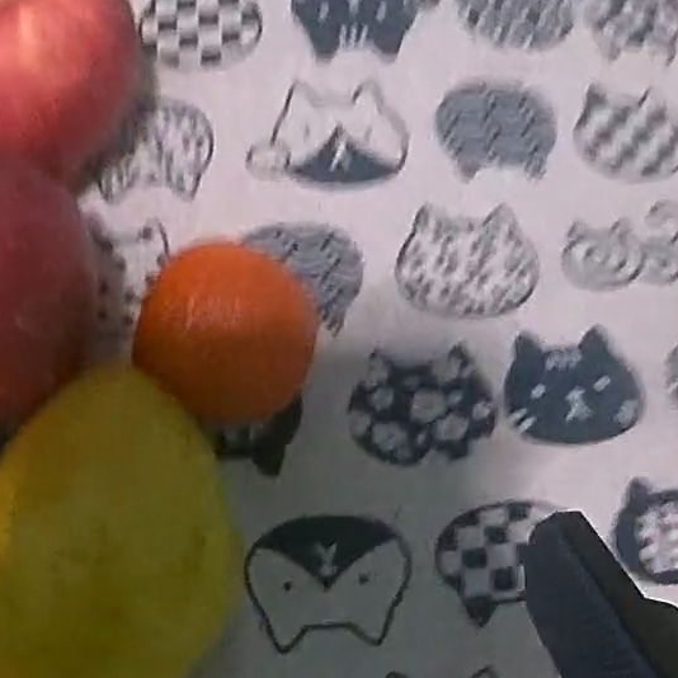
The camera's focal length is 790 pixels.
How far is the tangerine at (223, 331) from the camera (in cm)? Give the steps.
Real size: about 4.2 cm
Edge pixels: (147, 293), (306, 373)
Size in pixels = sqrt((306 - 147)^2 + (373 - 293)^2) = 178 px
Distance from the camera = focal length * real size / size in pixels = 790 * 4.2 / 178 = 18.6 cm
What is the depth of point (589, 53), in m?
0.236
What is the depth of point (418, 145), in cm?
23.9
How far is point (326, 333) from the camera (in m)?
0.220
